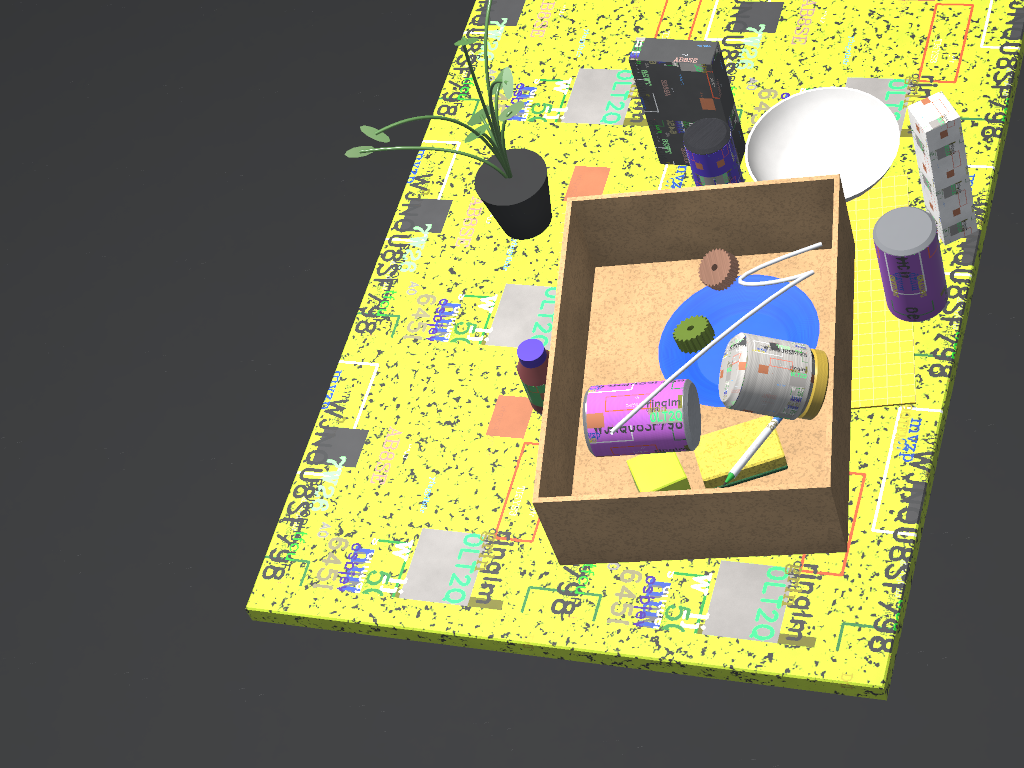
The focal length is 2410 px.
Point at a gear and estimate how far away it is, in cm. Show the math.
Pixel: (718, 269)
Edges: (710, 287), (727, 252)
Apparent span = sqrt((727 - 710)**2 + (287 - 252)**2) = 39 px
True span ~ 4.2 cm
Distance from the camera = focal length * true span / apparent span = 2410 * 4.2 / 39 = 259.5 cm
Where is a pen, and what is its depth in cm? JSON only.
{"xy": [752, 449], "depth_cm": 247.6}
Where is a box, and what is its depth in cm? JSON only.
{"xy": [682, 92], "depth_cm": 268.8}
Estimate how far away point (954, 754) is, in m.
3.24
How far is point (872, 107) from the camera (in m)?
2.73
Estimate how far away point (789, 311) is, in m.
2.59
